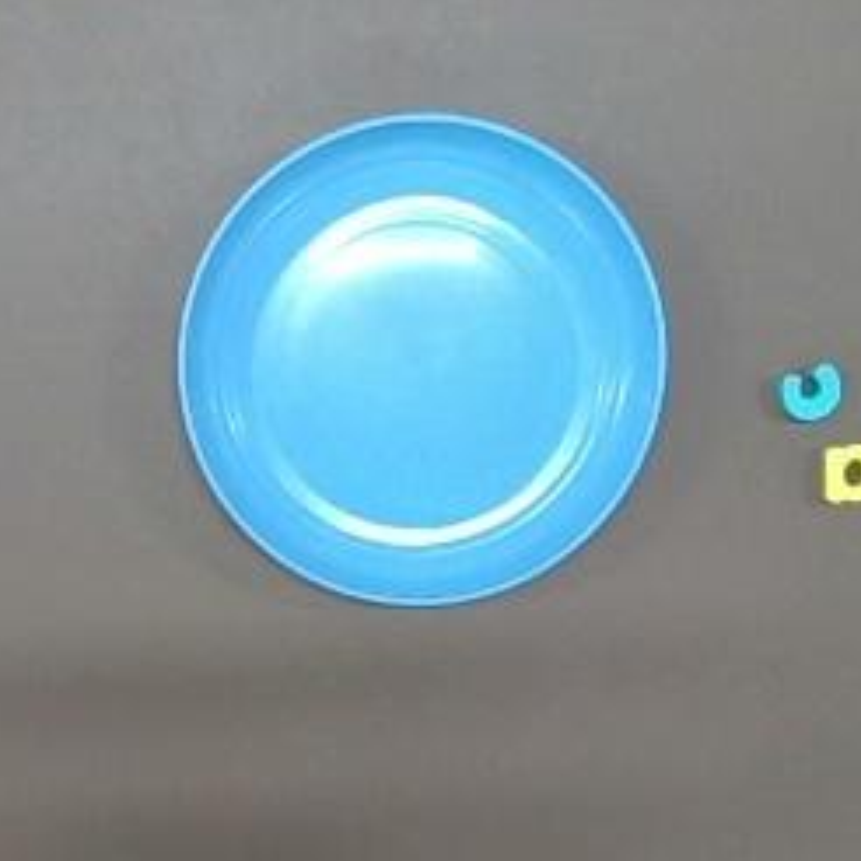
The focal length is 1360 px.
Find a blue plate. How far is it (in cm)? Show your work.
Position in the image: (428, 309)
Edges: (249, 532), (595, 186)
Size in the image = √((595 - 249)² + (532 - 186)²) = 489 px
Physical size ≈ 19.6 cm
Depth = focal length × physical size / size in the image = 1360 × 19.6 / 489 = 54.5 cm
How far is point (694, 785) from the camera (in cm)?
60.1
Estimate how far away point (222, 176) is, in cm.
55.9
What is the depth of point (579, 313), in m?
0.561
